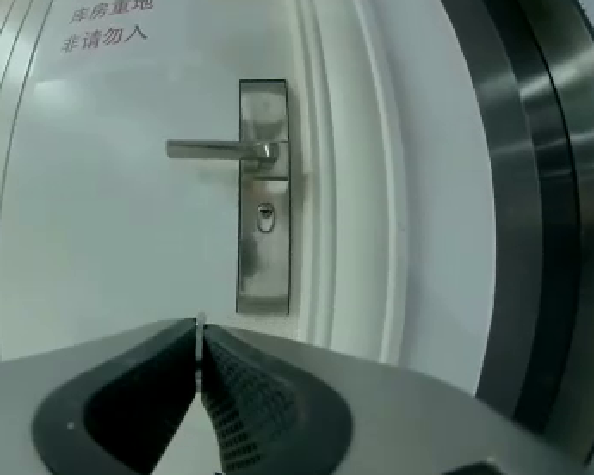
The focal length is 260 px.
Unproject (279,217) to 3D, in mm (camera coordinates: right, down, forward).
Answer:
(-22, -26, 354)

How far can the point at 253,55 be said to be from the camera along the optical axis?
0.35m

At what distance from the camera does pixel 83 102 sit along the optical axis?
0.29 m

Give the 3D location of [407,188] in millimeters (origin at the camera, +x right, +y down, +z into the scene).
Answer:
(151, -62, 357)

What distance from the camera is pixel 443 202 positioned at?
1.240 ft

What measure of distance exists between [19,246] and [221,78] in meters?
0.45

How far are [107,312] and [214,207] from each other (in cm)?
22.5

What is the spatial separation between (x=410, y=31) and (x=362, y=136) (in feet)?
0.82

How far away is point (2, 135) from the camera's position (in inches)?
9.83

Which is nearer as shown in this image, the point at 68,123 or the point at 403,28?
the point at 68,123

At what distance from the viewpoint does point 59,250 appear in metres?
0.29

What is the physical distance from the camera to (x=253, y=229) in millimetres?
349

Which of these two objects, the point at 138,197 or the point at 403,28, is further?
the point at 403,28

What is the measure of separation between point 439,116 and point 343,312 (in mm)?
323

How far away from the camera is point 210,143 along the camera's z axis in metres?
0.27

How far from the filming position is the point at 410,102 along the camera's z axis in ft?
1.21

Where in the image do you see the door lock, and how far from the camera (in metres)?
[264, 214], 0.350 metres
